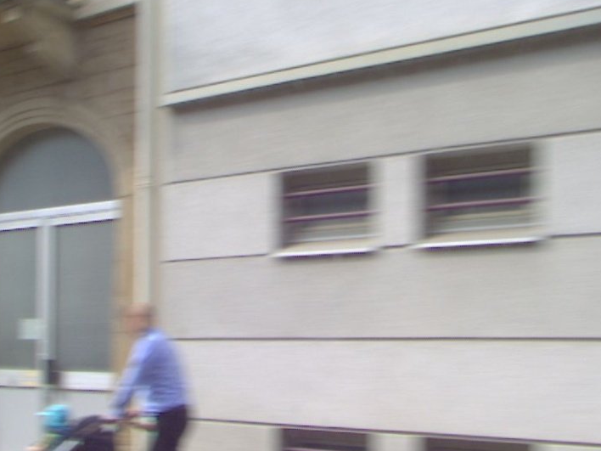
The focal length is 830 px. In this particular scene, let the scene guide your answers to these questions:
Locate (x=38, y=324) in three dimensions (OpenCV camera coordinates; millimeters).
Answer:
(-2787, 1010, 8725)

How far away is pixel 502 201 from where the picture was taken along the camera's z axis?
6.29 meters

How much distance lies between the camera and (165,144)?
7789 mm

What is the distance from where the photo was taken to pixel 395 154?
21.6ft

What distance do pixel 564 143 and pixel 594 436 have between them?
196 centimetres

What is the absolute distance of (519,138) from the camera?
6.11m

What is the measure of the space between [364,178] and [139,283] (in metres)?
2.37

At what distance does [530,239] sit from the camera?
239 inches

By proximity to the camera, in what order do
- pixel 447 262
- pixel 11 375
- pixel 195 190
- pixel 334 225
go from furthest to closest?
pixel 11 375 → pixel 195 190 → pixel 334 225 → pixel 447 262

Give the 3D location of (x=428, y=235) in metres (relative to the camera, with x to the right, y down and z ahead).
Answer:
(0.98, 0.09, 6.52)

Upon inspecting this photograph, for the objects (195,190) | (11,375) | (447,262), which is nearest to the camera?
(447,262)

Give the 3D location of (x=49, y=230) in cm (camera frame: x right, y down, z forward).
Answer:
(-264, 5, 874)

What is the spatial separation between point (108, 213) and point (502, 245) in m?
4.07

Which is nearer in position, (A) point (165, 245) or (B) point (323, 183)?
(B) point (323, 183)

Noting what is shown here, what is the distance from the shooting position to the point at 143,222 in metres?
7.69

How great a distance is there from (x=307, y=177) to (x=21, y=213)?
141 inches

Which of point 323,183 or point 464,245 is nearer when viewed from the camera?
point 464,245

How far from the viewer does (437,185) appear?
6.49 meters

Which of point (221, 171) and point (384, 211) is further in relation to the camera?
point (221, 171)

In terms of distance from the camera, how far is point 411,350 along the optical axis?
634 centimetres

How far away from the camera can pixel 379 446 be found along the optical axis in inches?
250

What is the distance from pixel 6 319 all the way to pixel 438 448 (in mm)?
5125

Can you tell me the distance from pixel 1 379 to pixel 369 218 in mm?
4705
